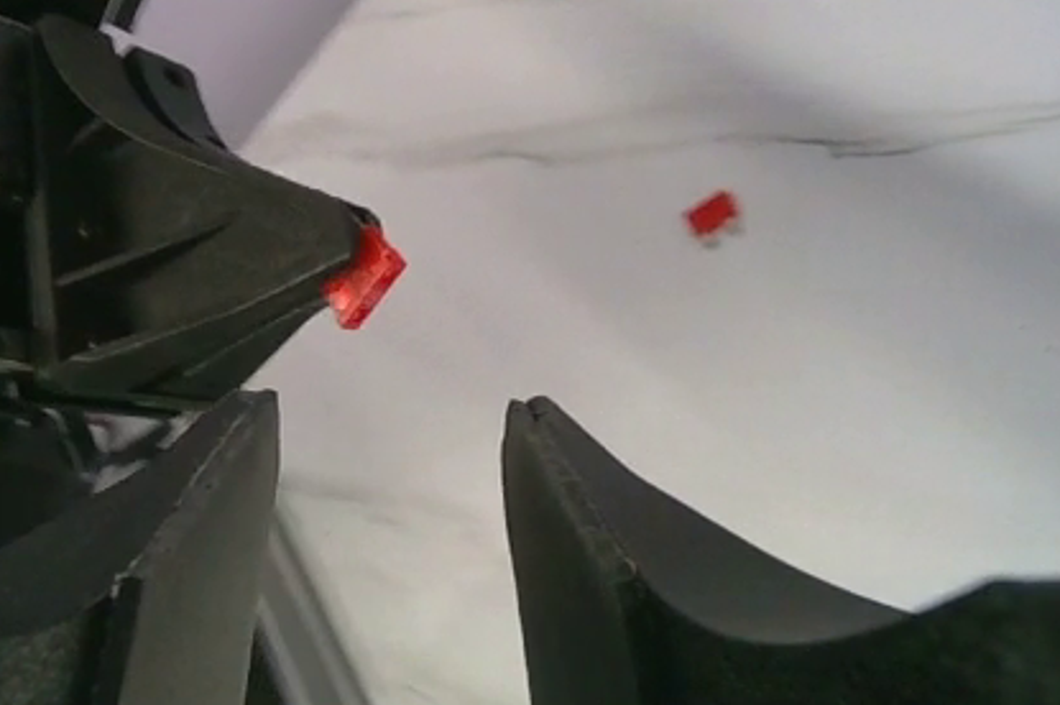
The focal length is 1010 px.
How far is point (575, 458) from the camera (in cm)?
11.3
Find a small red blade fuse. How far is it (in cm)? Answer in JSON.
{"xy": [376, 269], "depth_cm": 19.9}
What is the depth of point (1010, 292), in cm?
30.0
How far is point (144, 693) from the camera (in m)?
0.07
